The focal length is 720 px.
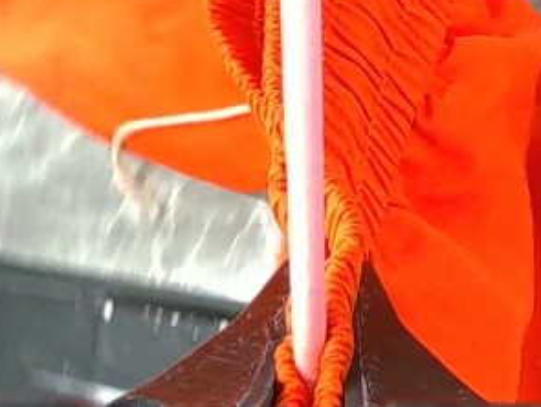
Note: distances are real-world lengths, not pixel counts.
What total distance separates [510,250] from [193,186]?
0.331 meters

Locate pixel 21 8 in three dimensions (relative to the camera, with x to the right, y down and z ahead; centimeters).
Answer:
(-15.5, -12.3, 47.0)

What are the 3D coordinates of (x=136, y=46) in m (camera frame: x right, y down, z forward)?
(-0.077, -0.092, 0.433)

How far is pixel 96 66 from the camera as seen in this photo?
17.52 inches

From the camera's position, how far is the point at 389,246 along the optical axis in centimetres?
16.4

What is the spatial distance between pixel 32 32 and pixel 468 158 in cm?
36.2

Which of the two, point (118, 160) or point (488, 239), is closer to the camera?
point (488, 239)

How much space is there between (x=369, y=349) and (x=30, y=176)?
1.689 feet

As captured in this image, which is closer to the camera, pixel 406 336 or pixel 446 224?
pixel 406 336

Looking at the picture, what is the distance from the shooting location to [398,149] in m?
0.157

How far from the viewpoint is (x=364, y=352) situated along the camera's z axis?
94 millimetres

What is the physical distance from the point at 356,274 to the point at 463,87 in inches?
3.03

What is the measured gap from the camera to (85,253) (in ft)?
1.787

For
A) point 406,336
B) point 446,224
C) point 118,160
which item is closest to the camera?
point 406,336

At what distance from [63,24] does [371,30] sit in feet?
1.129

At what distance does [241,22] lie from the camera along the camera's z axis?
0.184 m

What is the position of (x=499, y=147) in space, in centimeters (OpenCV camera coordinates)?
(6.1, -1.5, 18.6)

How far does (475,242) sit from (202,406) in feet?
0.407

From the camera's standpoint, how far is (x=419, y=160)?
17.4 cm

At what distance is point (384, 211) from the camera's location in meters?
0.153

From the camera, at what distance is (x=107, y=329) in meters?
0.532

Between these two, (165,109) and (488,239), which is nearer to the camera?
(488,239)

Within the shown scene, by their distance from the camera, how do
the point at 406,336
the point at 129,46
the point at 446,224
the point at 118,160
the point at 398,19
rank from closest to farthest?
the point at 406,336 → the point at 398,19 → the point at 446,224 → the point at 129,46 → the point at 118,160
